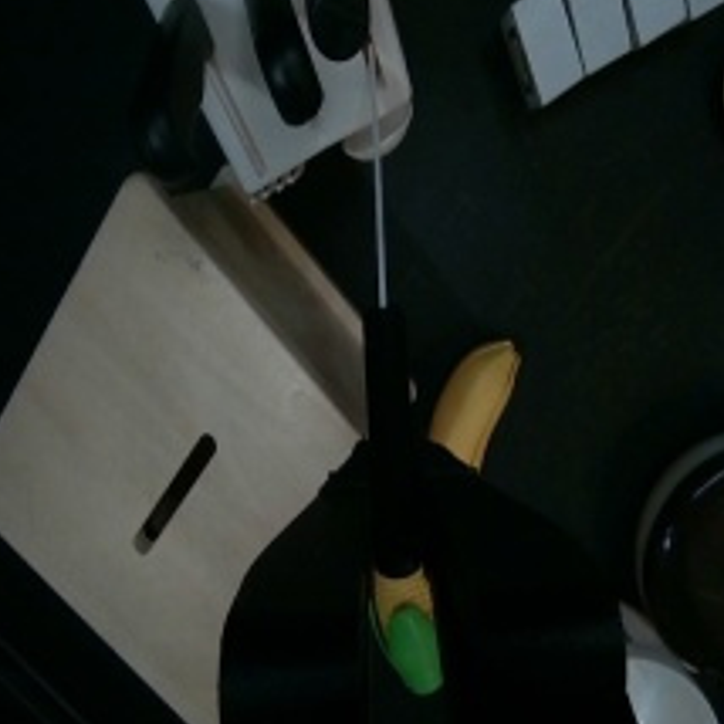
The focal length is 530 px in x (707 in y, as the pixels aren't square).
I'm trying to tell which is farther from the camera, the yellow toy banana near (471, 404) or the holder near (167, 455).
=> yellow toy banana
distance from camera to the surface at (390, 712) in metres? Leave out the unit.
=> 0.386
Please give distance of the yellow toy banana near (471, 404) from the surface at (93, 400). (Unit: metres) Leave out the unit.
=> 0.185
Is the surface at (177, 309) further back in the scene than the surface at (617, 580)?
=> no
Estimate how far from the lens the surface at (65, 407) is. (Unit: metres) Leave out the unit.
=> 0.227
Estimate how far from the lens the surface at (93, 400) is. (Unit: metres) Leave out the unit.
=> 0.225
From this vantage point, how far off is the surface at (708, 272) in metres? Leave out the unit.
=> 0.286
